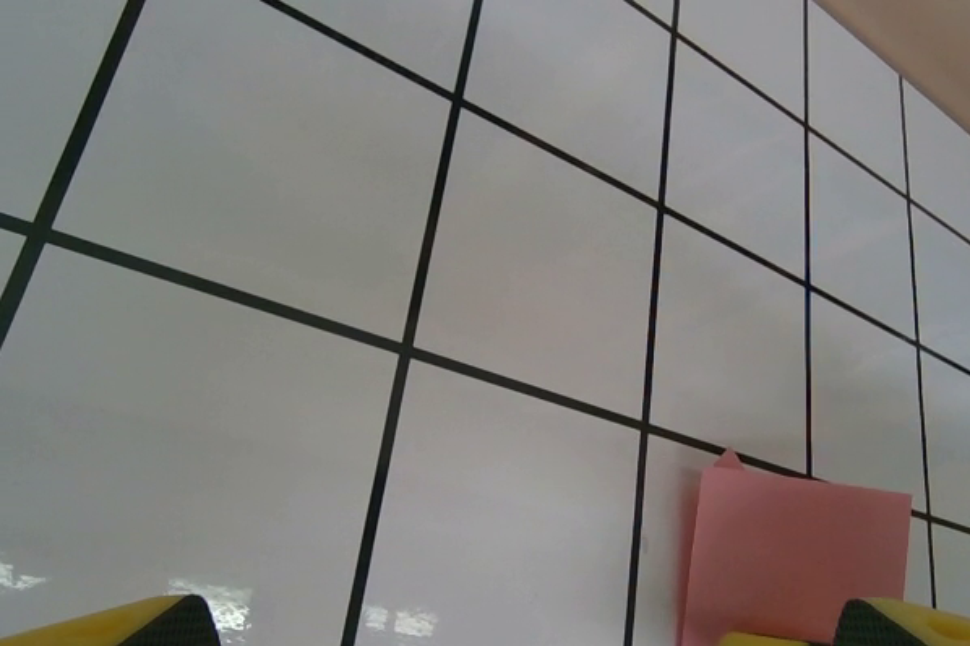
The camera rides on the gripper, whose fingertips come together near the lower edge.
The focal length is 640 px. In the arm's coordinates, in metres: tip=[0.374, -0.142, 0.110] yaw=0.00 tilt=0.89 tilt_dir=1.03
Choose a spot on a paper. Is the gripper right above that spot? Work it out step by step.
Paper: at (795, 568)
Going straight down, the gripper lands at: (327, 599)
Offset right in the picture ≈ 0.168 m
Offset up in the picture ≈ 0.007 m
Picture right, in the arm's axes = (cos(yaw), sin(yaw)) = (cos(0.00), sin(0.00)) = (1.000, 0.000)
Picture up, in the arm's axes = (-sin(yaw), cos(yaw)) = (0.000, 1.000)
Move = offset right * picture right + offset up * picture up = 0.168 * (1.000, 0.000) + 0.007 * (0.000, 1.000) = (0.168, 0.007) m
Target = tip + move = (0.374, -0.142) + (0.168, 0.007) = (0.542, -0.135) m
Length of the move = sqrt(0.168^2 + 0.007^2) = 0.168 m
Lined up (within 0.02 m)? 0.168 >= 0.02, so no
